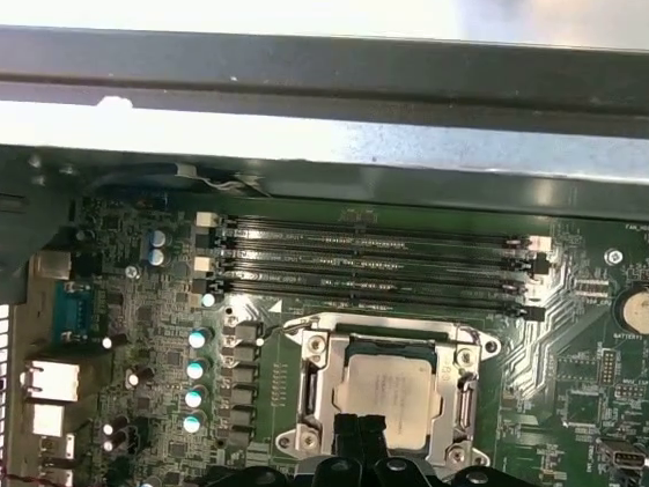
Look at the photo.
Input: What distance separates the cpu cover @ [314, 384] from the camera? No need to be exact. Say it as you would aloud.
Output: twenty-two centimetres
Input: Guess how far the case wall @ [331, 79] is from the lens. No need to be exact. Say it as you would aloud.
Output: seven centimetres
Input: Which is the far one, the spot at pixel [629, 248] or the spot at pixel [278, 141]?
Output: the spot at pixel [629, 248]
